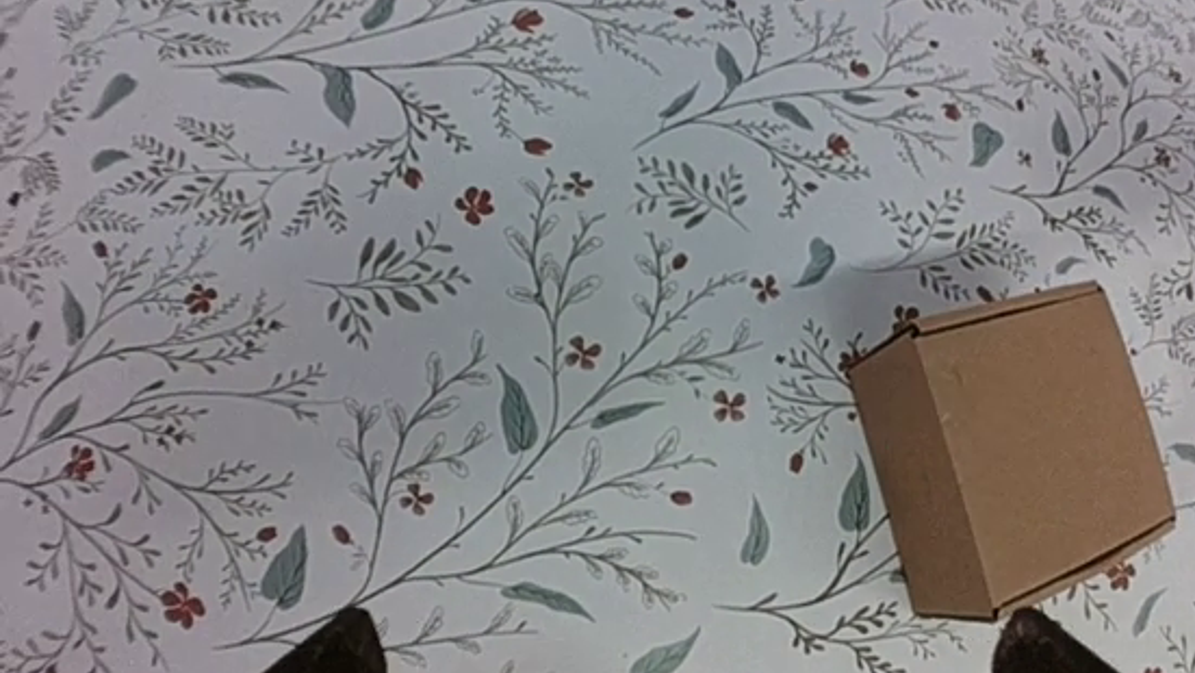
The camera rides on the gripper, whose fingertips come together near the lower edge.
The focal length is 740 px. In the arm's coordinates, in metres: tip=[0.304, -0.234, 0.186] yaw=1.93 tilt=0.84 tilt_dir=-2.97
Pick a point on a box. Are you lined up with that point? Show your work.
Box: pixel (1005, 417)
Going straight down, the gripper lands at: (587, 603)
Offset right in the image ≈ 0.144 m
Offset up in the image ≈ 0.064 m
Image right, in the arm's axes = (cos(yaw), sin(yaw)) = (cos(1.93), sin(1.93)) = (-0.352, 0.936)
Image up, in the arm's axes = (-sin(yaw), cos(yaw)) = (-0.936, -0.352)
Move = offset right * image right + offset up * image up = 0.144 * (-0.352, 0.936) + 0.064 * (-0.936, -0.352) = (-0.111, 0.112) m
Goal = tip + move = (0.304, -0.234) + (-0.111, 0.112) = (0.193, -0.122) m
Length of the move = sqrt((-0.111)^2 + 0.112^2) = 0.158 m
Lined up (within 0.02 m)? 0.158 >= 0.02, so no
